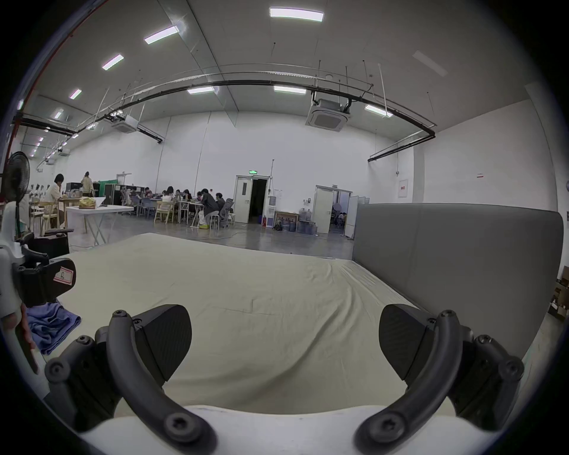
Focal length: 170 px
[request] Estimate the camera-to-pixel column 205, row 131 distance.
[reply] The depth is 22.0 ft.
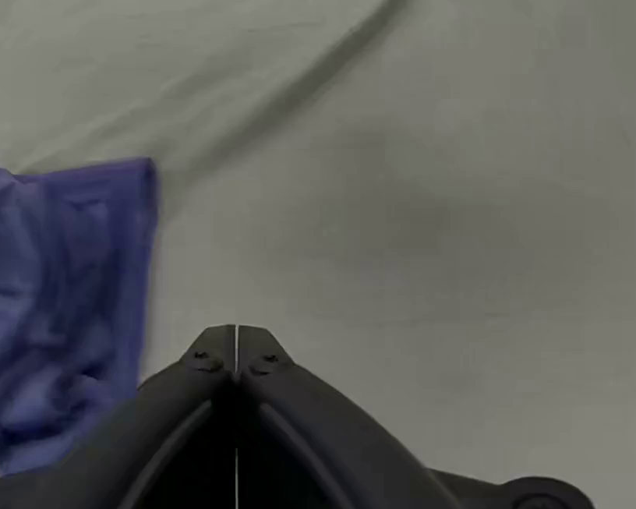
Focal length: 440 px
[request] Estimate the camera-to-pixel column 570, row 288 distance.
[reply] The depth is 0.8 ft.
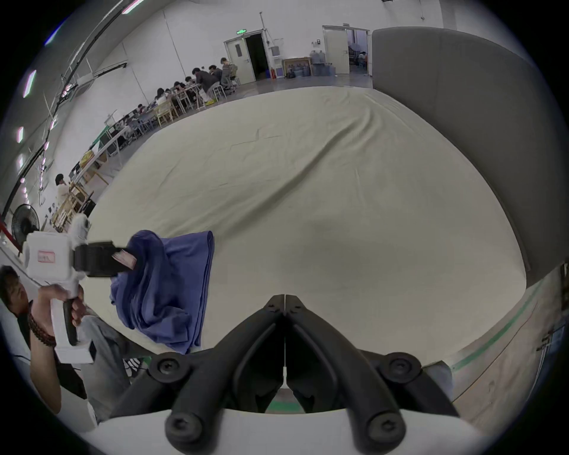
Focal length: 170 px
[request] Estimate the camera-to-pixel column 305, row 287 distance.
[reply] The depth is 0.8 ft.
